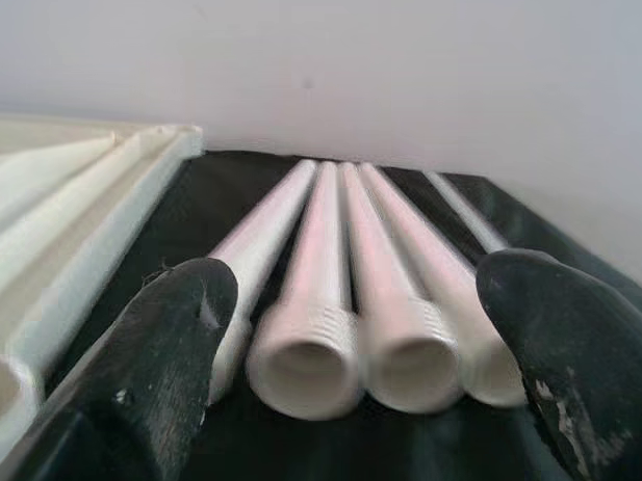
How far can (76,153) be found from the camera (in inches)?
17.87

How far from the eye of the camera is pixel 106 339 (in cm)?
6.3

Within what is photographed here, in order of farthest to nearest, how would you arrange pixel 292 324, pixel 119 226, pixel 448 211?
pixel 448 211
pixel 119 226
pixel 292 324

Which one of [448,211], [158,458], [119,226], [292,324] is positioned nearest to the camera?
[158,458]

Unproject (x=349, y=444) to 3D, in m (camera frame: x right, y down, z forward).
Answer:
(0.011, 0.081, 0.168)

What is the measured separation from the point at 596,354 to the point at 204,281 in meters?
0.068

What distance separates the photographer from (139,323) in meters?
0.066

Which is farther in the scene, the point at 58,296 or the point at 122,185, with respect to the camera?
the point at 122,185

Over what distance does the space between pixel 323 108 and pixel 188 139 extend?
18.9 centimetres

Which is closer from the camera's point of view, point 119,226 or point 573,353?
point 573,353

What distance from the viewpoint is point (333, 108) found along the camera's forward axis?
1.932 ft

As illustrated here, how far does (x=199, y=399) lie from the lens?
0.076 metres

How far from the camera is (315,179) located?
495 mm

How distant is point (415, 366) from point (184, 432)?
4.68 inches

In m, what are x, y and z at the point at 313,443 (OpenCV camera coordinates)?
(-0.003, 0.080, 0.166)

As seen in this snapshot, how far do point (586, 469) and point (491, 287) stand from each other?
0.039 m

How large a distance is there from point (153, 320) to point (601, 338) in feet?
0.229

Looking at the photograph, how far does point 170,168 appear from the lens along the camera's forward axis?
1.516ft

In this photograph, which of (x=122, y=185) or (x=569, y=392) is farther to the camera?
(x=122, y=185)

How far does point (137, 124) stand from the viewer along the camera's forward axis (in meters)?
0.567

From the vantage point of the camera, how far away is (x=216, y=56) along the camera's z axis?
1.848 feet

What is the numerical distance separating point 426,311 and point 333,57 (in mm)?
468

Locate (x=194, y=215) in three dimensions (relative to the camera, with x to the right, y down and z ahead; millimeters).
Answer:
(-112, -22, 368)
